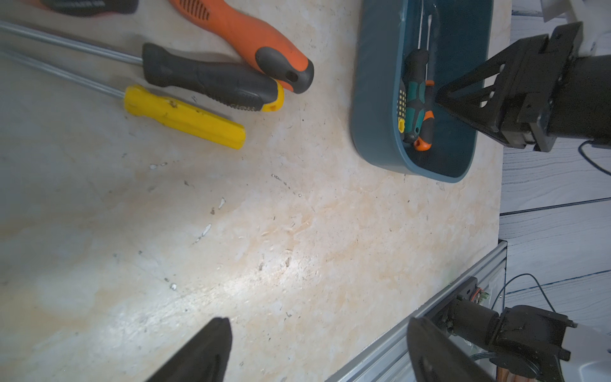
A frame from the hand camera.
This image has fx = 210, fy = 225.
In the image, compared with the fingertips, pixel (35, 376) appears lower.
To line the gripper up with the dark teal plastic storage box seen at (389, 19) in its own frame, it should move 7 centimeters to the right and 13 centimeters up.
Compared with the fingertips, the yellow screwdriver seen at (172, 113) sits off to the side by 8 centimeters to the left.
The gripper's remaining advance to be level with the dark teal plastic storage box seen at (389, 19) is 17 centimeters.
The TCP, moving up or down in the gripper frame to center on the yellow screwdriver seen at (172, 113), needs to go 7 centimeters up.
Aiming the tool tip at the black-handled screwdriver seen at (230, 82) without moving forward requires 5 centimeters to the left and 9 centimeters up.
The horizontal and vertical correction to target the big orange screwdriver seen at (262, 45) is 3 centimeters to the left and 11 centimeters up.
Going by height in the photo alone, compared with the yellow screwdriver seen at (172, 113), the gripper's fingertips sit lower.
